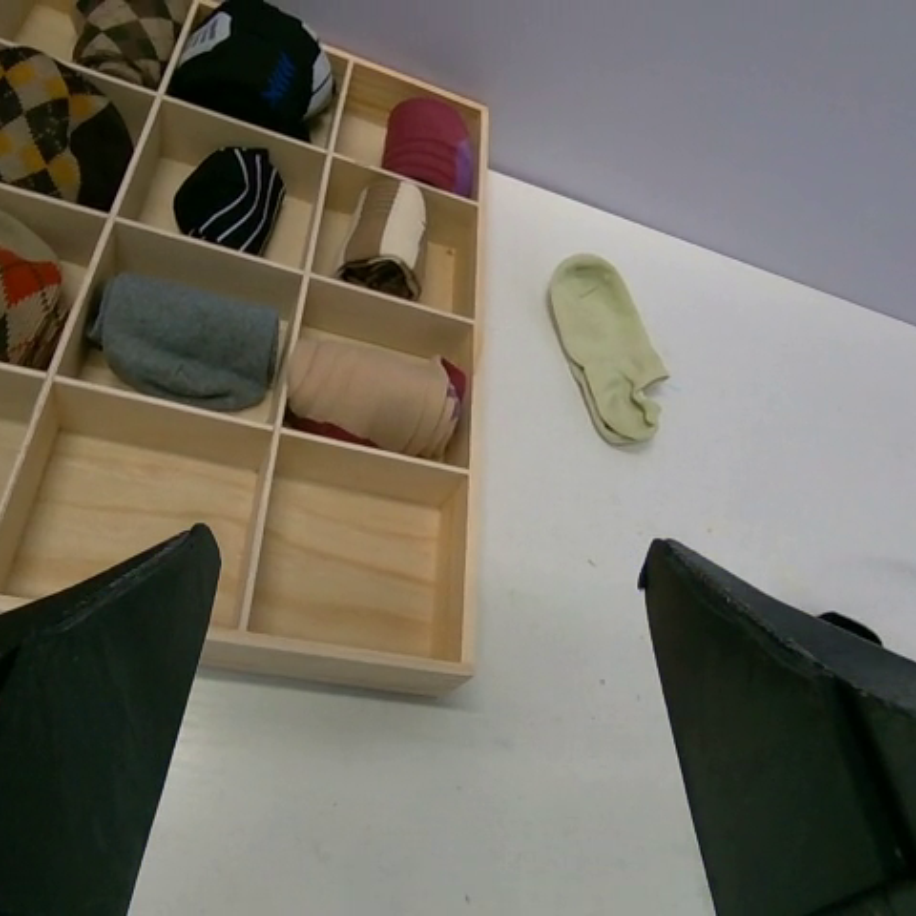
<question>If the picture were rotated 270 degrees clockwise, would the maroon roll @ (428, 144) appear above or below the grey roll @ (191, 338)?
A. below
B. above</question>
<answer>B</answer>
<question>If tape were laid horizontally from the left edge of the picture, which would it reach using less tape, the maroon roll @ (428, 144) or the grey roll @ (191, 338)?
A. the maroon roll
B. the grey roll</question>
<answer>B</answer>
<question>If the gripper's shell got scuffed by the beige roll @ (371, 394), which side, left or right in the camera's view, would the scuff least likely be on?
A. left
B. right</question>
<answer>B</answer>
